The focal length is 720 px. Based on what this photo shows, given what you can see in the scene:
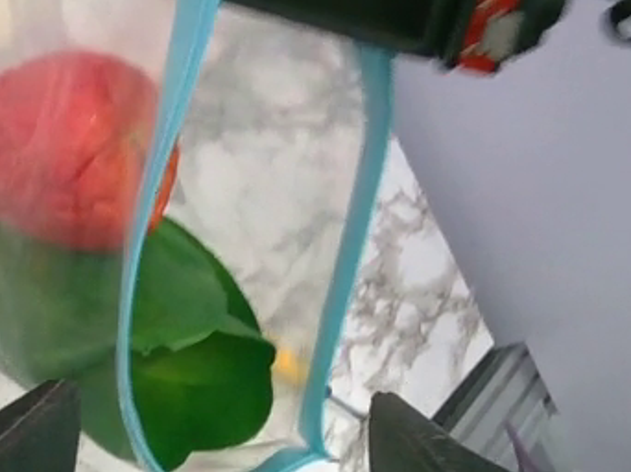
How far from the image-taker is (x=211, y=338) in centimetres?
22.2

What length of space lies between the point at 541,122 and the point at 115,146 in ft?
1.941

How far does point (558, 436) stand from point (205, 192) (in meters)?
0.519

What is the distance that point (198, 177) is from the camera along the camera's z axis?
54.4cm

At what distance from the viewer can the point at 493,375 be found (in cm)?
76.3

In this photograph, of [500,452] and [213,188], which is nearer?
[213,188]

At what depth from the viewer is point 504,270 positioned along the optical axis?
2.621 feet

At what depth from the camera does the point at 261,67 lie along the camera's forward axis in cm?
64.5

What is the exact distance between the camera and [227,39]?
625 millimetres

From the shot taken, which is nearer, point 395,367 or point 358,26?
point 358,26

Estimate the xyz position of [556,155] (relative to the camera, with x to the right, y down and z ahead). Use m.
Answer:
(0.230, -0.075, 0.732)

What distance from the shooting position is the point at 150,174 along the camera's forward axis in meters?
0.167

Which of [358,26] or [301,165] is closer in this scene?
[358,26]

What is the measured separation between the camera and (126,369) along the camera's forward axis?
0.178m

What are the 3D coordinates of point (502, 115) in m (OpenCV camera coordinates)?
(0.182, -0.117, 0.746)

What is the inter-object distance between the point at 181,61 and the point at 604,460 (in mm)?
791

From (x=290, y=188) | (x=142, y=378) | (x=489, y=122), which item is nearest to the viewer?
(x=142, y=378)

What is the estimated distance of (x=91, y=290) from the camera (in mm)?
207

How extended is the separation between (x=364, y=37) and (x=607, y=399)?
0.707m

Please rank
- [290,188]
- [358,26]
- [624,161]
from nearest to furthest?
[358,26] < [290,188] < [624,161]

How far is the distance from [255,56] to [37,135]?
1.472 ft

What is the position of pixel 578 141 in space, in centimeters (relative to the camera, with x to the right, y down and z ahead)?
(24.5, -8.7, 71.8)

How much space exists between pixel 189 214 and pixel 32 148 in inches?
12.23
